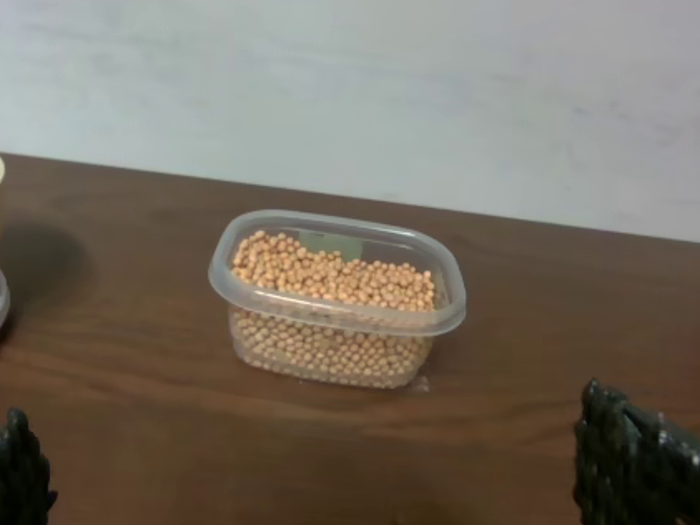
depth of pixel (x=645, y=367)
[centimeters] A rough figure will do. 43 centimeters
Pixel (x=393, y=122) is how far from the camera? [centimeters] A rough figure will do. 58 centimeters
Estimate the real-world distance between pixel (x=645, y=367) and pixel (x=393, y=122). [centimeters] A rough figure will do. 32 centimeters
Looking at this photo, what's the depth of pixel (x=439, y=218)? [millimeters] 610 millimeters
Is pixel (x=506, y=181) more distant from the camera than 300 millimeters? Yes
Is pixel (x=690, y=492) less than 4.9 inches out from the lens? Yes
